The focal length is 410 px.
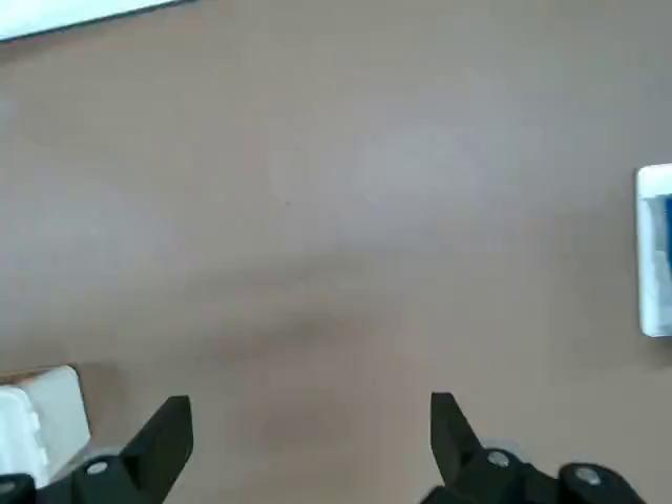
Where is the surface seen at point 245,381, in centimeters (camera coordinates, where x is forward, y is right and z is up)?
(62.2, -14.1, -19.6)

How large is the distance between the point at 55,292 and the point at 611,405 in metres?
0.855

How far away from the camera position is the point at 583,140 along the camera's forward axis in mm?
549

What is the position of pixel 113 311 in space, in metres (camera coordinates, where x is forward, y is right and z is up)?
(0.623, -0.344, -0.089)

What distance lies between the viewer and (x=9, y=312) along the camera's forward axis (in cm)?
63.4

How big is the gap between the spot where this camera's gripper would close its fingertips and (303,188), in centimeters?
45.3

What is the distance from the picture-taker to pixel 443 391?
1.979 feet

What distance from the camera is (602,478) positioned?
86mm

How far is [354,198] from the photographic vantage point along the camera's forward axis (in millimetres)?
579

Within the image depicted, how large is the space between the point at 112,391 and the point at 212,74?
20.03 inches

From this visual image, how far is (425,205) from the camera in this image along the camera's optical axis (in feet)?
1.880

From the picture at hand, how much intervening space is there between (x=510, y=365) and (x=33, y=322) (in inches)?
28.95

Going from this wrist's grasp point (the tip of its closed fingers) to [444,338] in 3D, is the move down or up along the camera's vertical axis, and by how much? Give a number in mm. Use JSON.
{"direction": "down", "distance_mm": 69}

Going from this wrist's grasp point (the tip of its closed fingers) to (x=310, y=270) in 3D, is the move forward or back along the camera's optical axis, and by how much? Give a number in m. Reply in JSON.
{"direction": "forward", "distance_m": 0.440}

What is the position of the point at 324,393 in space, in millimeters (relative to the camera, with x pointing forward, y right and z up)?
(616, -19, -211)

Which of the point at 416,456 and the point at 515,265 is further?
the point at 416,456

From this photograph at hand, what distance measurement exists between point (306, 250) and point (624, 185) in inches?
17.69

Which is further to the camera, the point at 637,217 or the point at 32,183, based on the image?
the point at 32,183

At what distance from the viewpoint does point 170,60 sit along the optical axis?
0.573m

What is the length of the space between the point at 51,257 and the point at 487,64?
697 mm

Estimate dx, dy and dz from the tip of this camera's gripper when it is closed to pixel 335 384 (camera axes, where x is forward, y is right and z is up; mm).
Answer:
(457, 6, -143)

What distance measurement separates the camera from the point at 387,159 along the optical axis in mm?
569

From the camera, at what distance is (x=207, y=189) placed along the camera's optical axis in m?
0.591

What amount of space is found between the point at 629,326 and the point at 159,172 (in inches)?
28.07

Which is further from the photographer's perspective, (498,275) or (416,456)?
(416,456)
